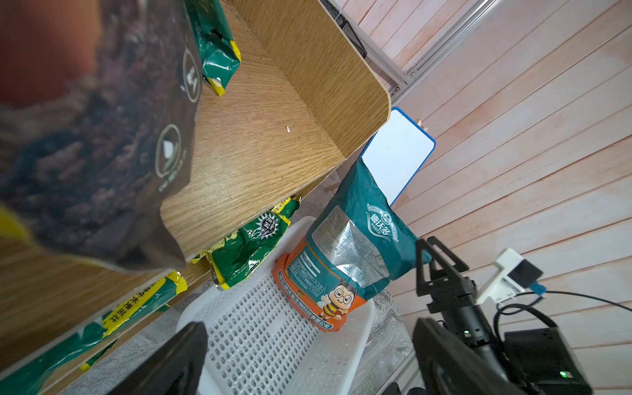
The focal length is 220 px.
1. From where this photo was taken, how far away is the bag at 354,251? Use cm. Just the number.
39.1
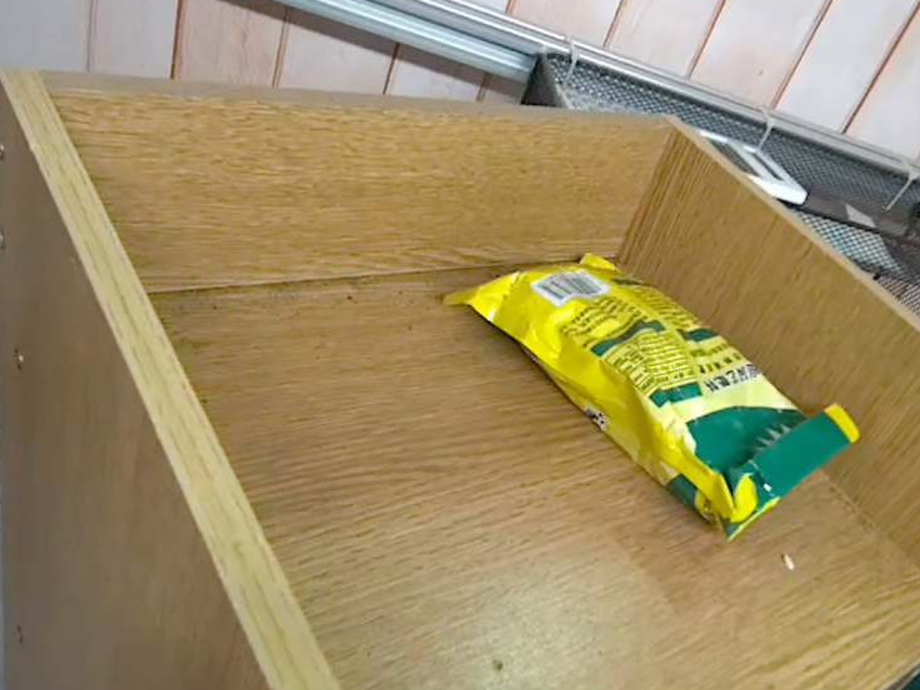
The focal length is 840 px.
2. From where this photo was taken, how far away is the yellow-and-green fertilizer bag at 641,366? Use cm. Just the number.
33.0
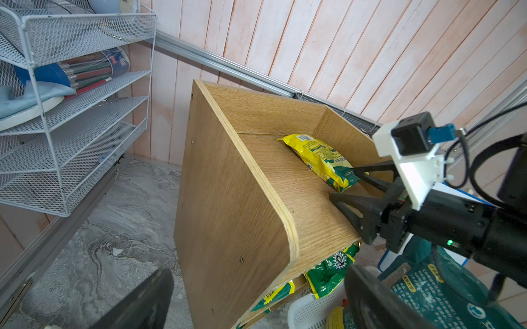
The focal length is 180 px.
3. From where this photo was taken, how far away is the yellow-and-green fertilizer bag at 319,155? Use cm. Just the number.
30.4
